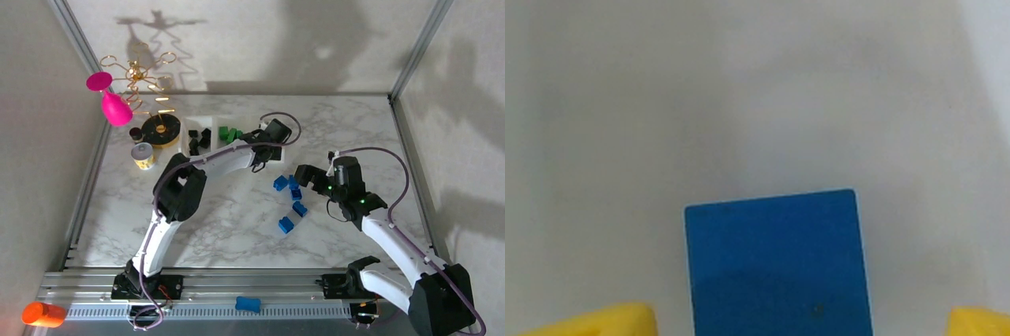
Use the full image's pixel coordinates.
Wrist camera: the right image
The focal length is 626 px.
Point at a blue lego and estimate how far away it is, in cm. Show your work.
Position in the image: (779, 306)
Edges: (694, 326), (870, 306)
Span in the image = sqrt((870 - 694)**2 + (326 - 306)**2) = 177 px
True span ~ 3.2 cm
Depth = focal length * true span / span in the image = 626 * 3.2 / 177 = 11.3 cm
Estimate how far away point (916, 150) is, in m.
0.153
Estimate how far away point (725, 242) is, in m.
0.114
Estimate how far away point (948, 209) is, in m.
0.151
